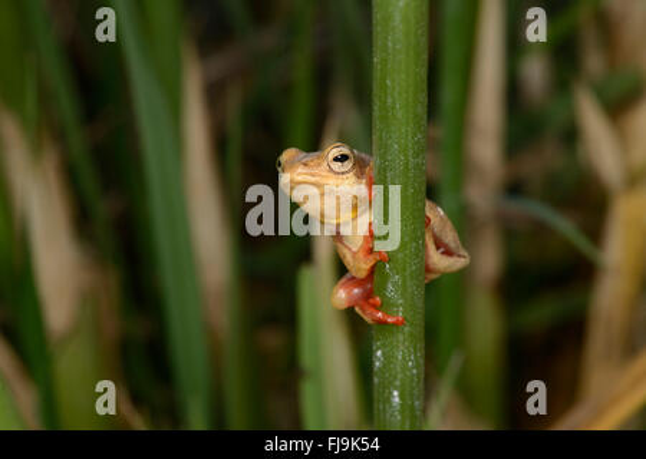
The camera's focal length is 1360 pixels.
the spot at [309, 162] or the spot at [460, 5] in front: The spot at [309, 162].
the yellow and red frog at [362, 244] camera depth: 13.9 cm.
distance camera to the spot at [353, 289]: 14.5 cm.
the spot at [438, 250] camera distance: 14.9 cm.
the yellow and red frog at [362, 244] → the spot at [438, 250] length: 1.3 cm.
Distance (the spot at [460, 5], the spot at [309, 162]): 5.6 cm.
